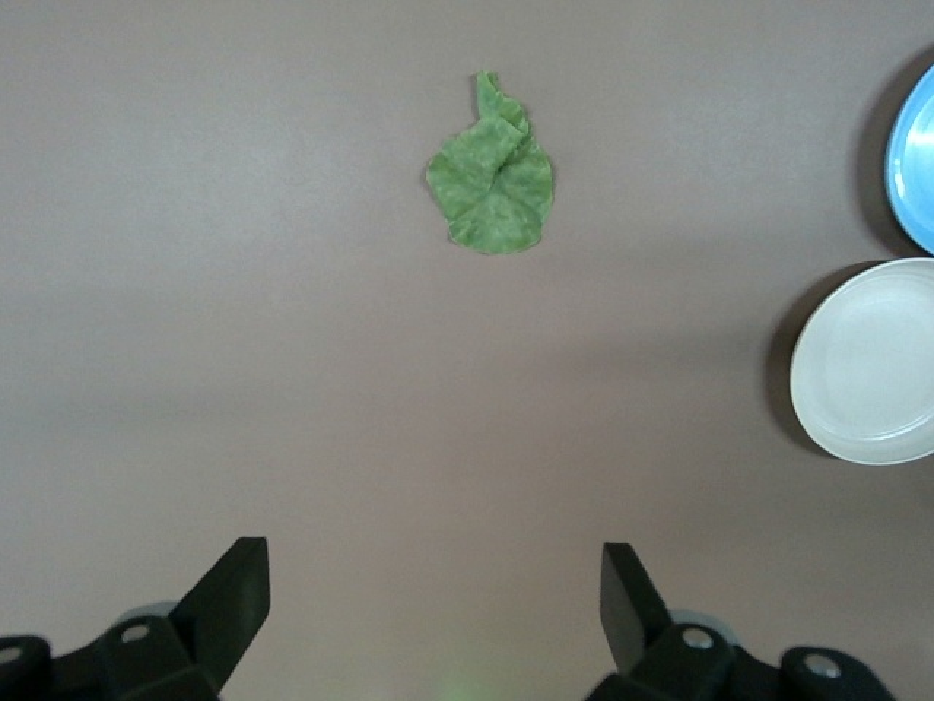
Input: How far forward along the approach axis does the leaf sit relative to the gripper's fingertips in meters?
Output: 0.343 m
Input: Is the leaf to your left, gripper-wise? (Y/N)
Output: N
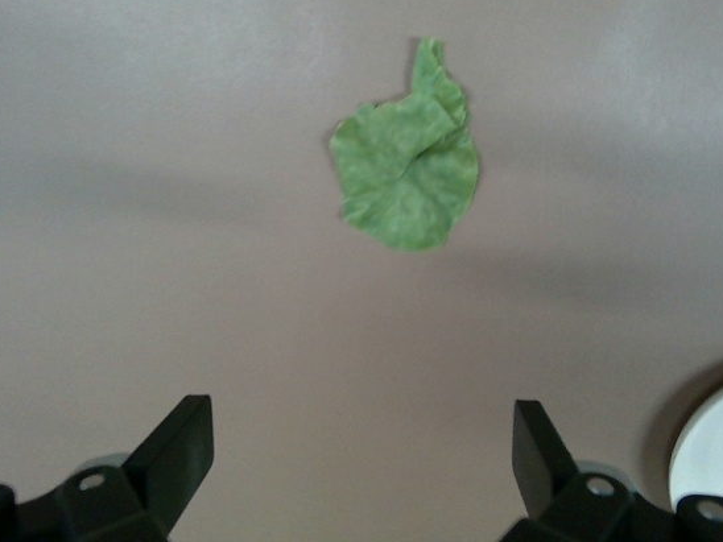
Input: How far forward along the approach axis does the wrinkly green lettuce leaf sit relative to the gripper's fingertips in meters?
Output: 0.210 m
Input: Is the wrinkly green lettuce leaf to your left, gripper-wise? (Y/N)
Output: N
